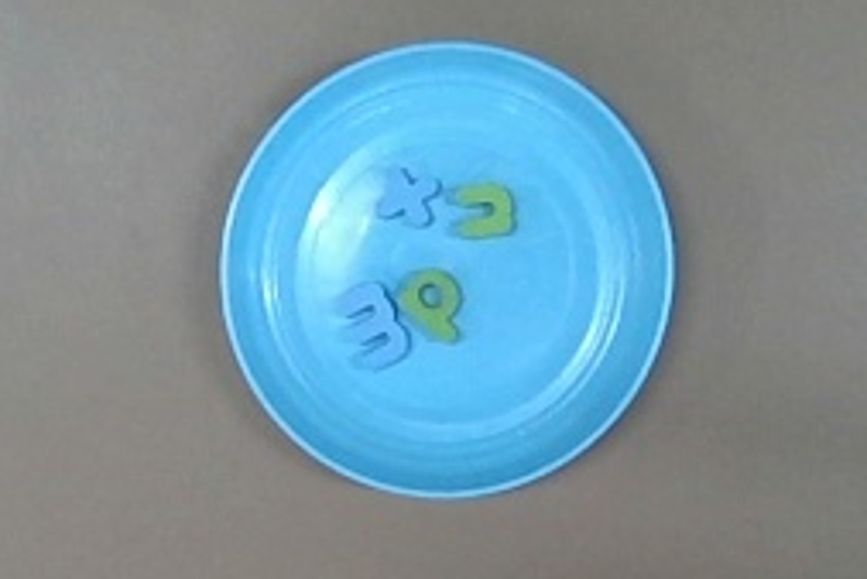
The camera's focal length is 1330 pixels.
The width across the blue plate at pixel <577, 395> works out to 20 cm.
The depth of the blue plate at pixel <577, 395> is 60 cm.
